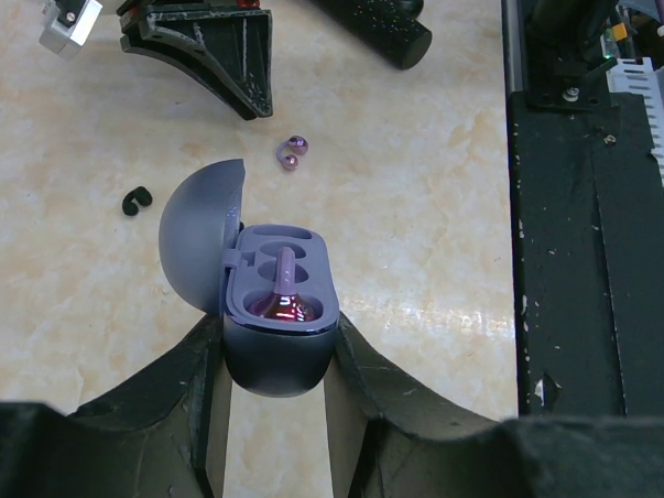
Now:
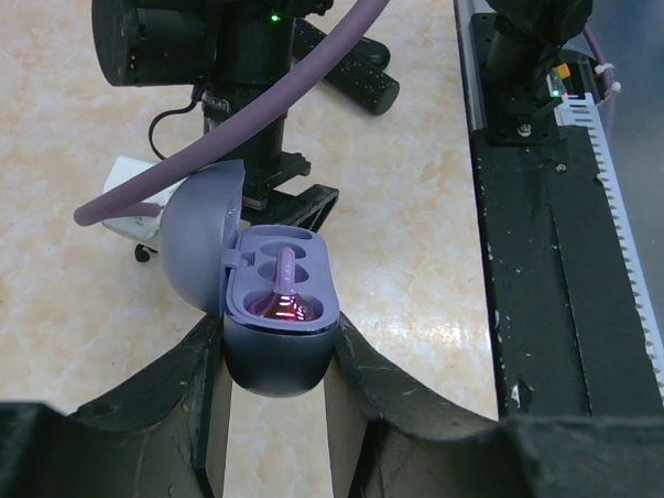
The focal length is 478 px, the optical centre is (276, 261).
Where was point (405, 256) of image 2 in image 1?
[425, 227]
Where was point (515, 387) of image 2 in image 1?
[540, 382]
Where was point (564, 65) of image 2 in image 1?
[621, 25]
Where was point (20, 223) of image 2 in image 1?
out of view
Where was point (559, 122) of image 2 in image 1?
[611, 89]
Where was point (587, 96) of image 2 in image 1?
[645, 61]
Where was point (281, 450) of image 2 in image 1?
[270, 434]
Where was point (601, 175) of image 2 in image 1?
[656, 151]
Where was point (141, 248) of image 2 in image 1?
[130, 199]
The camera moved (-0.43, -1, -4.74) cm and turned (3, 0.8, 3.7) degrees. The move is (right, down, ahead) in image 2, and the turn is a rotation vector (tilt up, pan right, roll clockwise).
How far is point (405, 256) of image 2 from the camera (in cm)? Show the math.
In image 1: (425, 227)
Lens distortion: small
With the camera's turn undone = (425, 227) rotated by (-3, -0.8, -3.7) degrees = (416, 243)
Shift in y = 243 - 256 = -13 px
Pixels from centre = 243 - 261 = -18 px
Depth = (focal length · move down - pixels from centre · move ahead) / shift = (478 · (-1) - (-18) · (-4.74)) / (-13) = (-478 - 85.32) / (-13) = -563.32 / (-13) = 43.3 cm
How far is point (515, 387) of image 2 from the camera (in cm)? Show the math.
In image 1: (540, 382)
Lens distortion: small
With the camera's turn undone = (540, 382) rotated by (-3, -0.8, -3.7) degrees = (543, 391)
Shift in x = 543 - 515 = 28 px
Pixels from centre = 543 - 276 = 267 px
Depth = (focal length · move right - pixels from centre · move ahead) / shift = (478 · (-0.43) - 267 · (-4.74)) / 28 = (-205.54 - (-1265.58)) / 28 = 1060.04 / 28 = 37.9 cm
